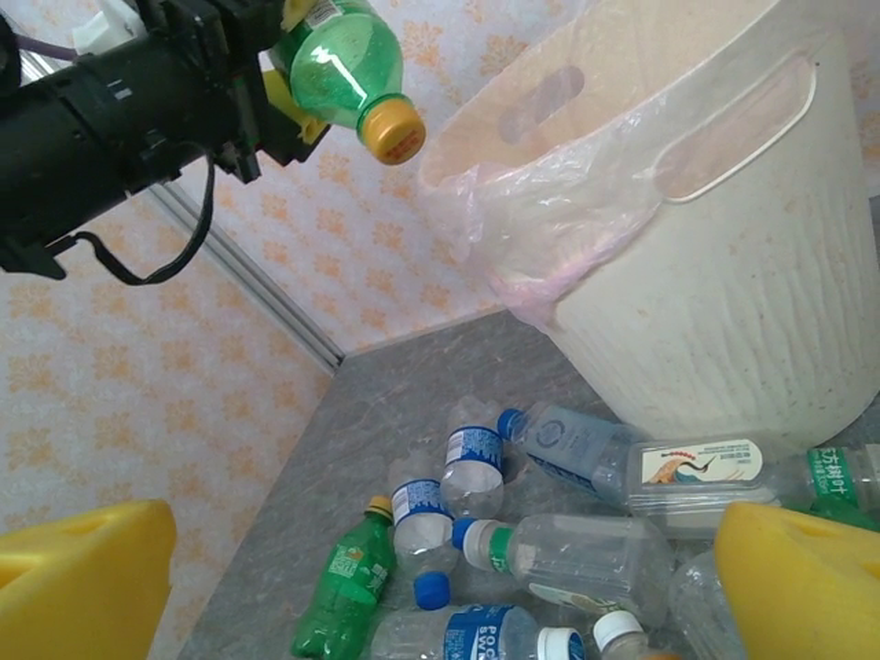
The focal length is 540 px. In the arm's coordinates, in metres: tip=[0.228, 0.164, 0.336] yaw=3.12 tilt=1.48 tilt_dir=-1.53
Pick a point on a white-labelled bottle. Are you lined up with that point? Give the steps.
White-labelled bottle: pixel (472, 487)
Going straight down, the gripper lands: below the picture
Gap right in the picture ≈ -0.166 m
Gap up in the picture ≈ 0.282 m
Picture right, in the arm's axes = (cos(yaw), sin(yaw)) = (cos(3.12), sin(3.12)) = (-1.000, 0.022)
Picture up, in the arm's axes = (-sin(yaw), cos(yaw)) = (-0.022, -1.000)
Move = gap right · picture right + gap up · picture up = -0.166 · (-1.000, 0.022) + 0.282 · (-0.022, -1.000) = (0.160, -0.286) m
Target = tip + move = (0.228, 0.164) + (0.160, -0.286) = (0.388, -0.122) m
Distance to move = √(0.160² + (-0.286)²) = 0.328 m
Lined up (within 0.02 m)? 0.328 ≥ 0.02, so no
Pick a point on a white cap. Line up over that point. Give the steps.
White cap: pixel (615, 624)
Going straight down, the gripper lands: below the picture
Gap right in the picture ≈ -0.068 m
Gap up in the picture ≈ 0.126 m
Picture right, in the arm's axes = (cos(yaw), sin(yaw)) = (cos(3.12), sin(3.12)) = (-1.000, 0.022)
Picture up, in the arm's axes = (-sin(yaw), cos(yaw)) = (-0.022, -1.000)
Move = gap right · picture right + gap up · picture up = -0.068 · (-1.000, 0.022) + 0.126 · (-0.022, -1.000) = (0.065, -0.127) m
Target = tip + move = (0.228, 0.164) + (0.065, -0.127) = (0.293, 0.037) m
Distance to move = √(0.065² + (-0.127)²) = 0.143 m
Lined up to begin with (within 0.02 m)? 0.143 ≥ 0.02, so no
